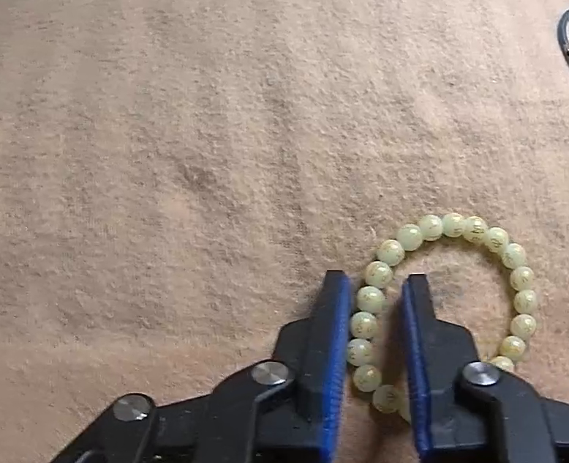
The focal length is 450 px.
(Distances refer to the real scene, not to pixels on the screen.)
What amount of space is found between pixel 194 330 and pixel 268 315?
0.02 metres

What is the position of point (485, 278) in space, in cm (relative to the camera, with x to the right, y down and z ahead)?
(6.0, 1.5, 12.7)

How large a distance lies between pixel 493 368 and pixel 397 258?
0.172 feet

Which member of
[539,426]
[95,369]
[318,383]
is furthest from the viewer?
[95,369]

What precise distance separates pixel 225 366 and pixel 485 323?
0.08 m

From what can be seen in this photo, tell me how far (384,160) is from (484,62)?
0.205ft

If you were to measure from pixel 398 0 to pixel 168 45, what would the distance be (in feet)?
0.29

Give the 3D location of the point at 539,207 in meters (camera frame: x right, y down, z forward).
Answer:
(0.085, -0.006, 0.134)

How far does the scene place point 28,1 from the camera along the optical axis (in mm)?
143

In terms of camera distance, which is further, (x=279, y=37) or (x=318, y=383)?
(x=279, y=37)

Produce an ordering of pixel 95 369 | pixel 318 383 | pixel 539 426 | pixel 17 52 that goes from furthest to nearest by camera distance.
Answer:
pixel 17 52 → pixel 95 369 → pixel 318 383 → pixel 539 426

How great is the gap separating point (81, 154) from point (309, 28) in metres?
0.09

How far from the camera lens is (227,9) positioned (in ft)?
0.48

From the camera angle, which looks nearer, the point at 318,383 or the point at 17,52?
the point at 318,383

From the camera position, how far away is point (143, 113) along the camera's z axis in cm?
13.4

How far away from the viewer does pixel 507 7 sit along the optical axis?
0.16 meters

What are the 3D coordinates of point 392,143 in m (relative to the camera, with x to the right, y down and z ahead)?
(0.034, -0.028, 0.137)

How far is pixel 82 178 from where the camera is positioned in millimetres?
127

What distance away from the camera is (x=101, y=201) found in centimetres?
12.5

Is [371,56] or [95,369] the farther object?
[371,56]

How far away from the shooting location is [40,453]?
4.10 inches

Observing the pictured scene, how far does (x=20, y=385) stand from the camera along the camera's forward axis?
10.9 centimetres

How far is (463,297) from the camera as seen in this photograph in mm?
125
